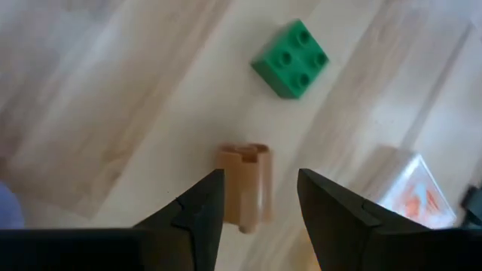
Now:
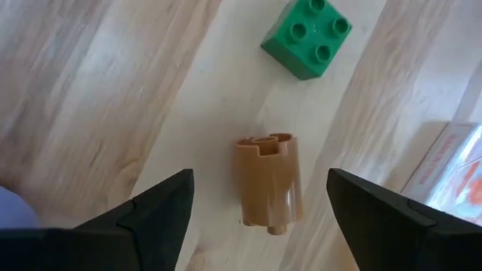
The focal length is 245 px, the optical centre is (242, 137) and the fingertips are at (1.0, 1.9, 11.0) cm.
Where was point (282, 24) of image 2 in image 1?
[273, 50]
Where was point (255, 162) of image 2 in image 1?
[237, 168]
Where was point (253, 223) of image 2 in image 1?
[226, 221]
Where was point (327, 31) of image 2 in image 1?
[309, 62]
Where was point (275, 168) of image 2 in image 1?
[252, 174]
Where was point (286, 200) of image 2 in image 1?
[258, 203]
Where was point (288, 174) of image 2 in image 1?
[263, 181]
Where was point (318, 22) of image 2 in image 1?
[302, 54]
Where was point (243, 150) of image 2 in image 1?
[227, 156]
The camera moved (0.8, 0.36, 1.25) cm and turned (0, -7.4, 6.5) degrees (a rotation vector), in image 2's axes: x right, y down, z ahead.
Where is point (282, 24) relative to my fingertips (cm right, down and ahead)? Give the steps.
Same point in image 1: (273, 50)
Lens distortion: small
Without the rotation = (273, 50) rotated by (0, 7.4, -6.5) degrees = (295, 43)
Disparity in y = 43 - 24 = 19 px
Pixels from centre = 43 - 137 = -94 px
Depth = (focal length * move down - pixels from centre * move ahead) / disparity = (245 * 0.36 - (-94) * 1.25) / 19 = (88.2 - (-117.5)) / 19 = 205.7 / 19 = 10.8 cm
Right of the camera = (x - centre x) * depth / focal length = (282 - 242) * 10.8 / 245 = 1.8 cm
Down from the camera = (y - centre y) * depth / focal length = (24 - 137) * 10.8 / 245 = -5.0 cm
Offset = (right, down, depth) - fingertips = (1.8, -5.0, 10.8) - (1.0, 1.9, 11.0) = (0.8, -6.9, -0.2) cm
Is that point where the fingertips would close? no
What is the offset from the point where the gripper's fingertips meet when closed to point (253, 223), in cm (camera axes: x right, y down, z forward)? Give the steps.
Same point in image 1: (226, 221)
Lens distortion: small
Without the rotation = (226, 221) rotated by (0, 7.4, -6.5) degrees = (267, 221)
Disparity in x = 267 - 253 = 14 px
Pixels from centre = 267 - 242 = 25 px
Depth = (focal length * move right - pixels from centre * move ahead) / disparity = (245 * 0.8 - 25 * 1.25) / 14 = (196 - 31.25) / 14 = 164.75 / 14 = 11.8 cm
Right of the camera = (x - centre x) * depth / focal length = (253 - 242) * 11.8 / 245 = 0.5 cm
Down from the camera = (y - centre y) * depth / focal length = (223 - 137) * 11.8 / 245 = 4.1 cm
Offset = (right, down, depth) - fingertips = (0.5, 4.1, 11.8) - (1.0, 1.9, 11.0) = (-0.5, 2.2, 0.8) cm
Is that point where the fingertips would close? no
